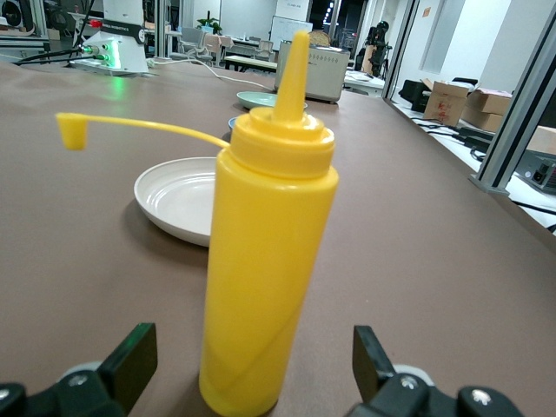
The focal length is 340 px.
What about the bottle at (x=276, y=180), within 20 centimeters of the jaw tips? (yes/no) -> Yes
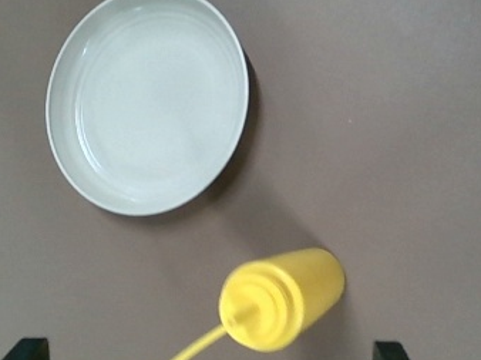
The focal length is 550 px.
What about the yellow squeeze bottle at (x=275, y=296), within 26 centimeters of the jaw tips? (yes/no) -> Yes
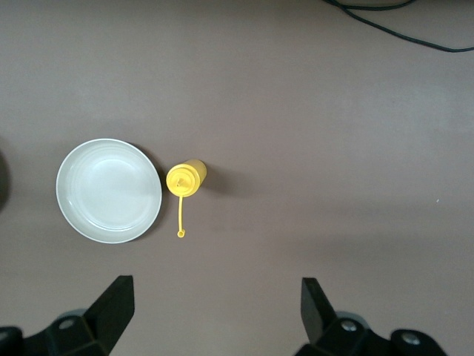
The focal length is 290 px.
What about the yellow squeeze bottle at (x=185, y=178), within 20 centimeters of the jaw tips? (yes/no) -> No
